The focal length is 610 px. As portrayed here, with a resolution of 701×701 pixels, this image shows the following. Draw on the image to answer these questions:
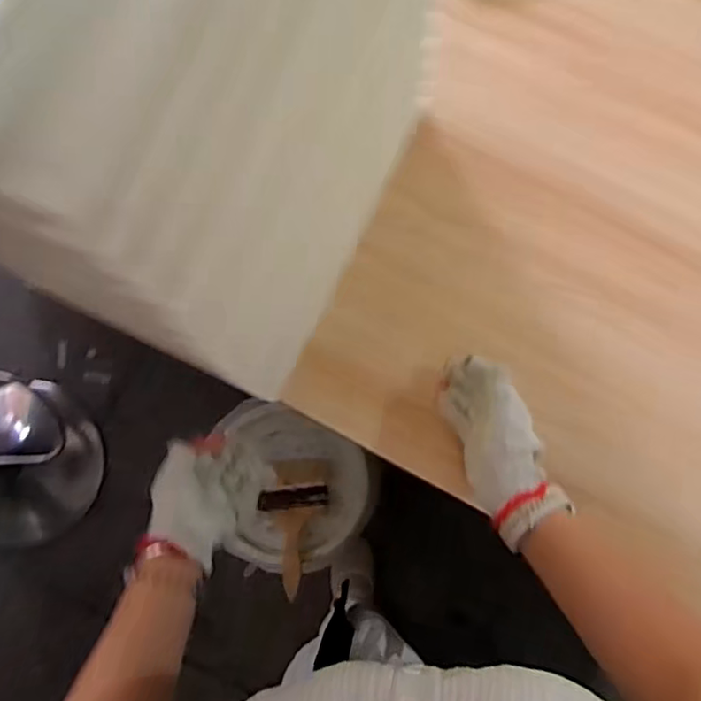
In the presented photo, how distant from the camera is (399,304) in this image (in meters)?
0.604

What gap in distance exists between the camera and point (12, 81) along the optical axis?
0.161 metres

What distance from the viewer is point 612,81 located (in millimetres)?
688

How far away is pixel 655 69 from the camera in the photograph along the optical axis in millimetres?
688

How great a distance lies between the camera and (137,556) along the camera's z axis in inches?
20.55

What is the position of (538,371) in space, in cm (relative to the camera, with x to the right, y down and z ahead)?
(19.4, 2.1, 62.4)

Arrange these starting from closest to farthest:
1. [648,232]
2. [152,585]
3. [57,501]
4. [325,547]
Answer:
1. [152,585]
2. [648,232]
3. [325,547]
4. [57,501]

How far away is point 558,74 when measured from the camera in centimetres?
68.9

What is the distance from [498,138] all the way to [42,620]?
1.426 m

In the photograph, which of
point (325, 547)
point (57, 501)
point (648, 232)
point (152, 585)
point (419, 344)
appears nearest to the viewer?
point (152, 585)

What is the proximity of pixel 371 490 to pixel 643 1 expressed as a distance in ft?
2.376

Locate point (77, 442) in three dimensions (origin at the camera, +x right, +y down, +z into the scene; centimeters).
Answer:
(-60.6, 20.3, 134.5)

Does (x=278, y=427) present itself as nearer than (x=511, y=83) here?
No

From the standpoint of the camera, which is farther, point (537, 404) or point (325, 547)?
point (325, 547)

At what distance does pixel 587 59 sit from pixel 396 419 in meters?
0.465

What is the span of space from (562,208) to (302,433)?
1.600ft

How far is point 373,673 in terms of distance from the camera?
1.185 feet

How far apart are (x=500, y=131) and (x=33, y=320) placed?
4.098 feet

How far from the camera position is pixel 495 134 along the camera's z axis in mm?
691

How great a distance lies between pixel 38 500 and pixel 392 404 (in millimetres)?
1062

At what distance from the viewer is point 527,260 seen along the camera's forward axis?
0.680m

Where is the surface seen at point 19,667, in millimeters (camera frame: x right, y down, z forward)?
(-754, 722, 1378)

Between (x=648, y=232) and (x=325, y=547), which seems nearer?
(x=648, y=232)
